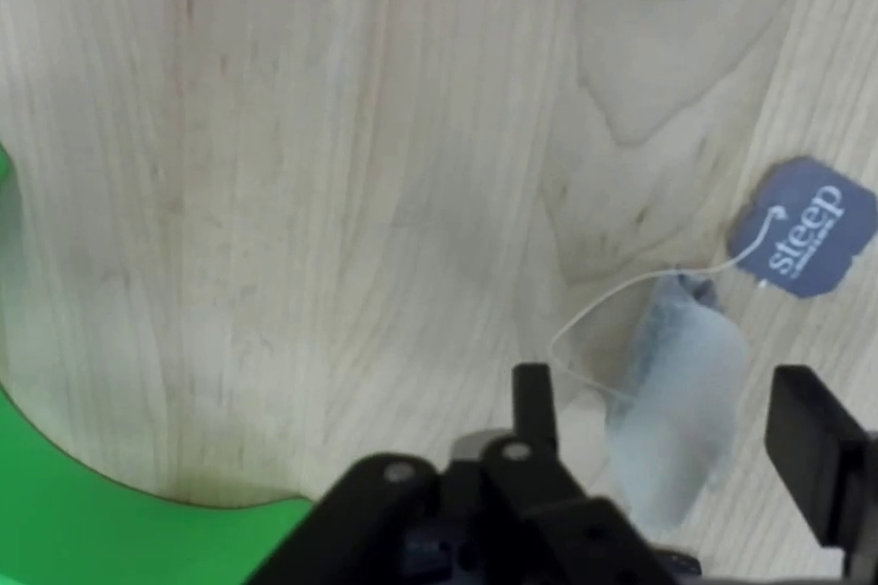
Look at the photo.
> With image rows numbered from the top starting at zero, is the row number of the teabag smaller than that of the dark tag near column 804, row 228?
no
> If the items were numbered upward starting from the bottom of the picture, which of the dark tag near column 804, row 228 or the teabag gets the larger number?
the dark tag
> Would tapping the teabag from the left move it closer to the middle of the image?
no
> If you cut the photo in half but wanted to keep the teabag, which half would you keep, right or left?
right
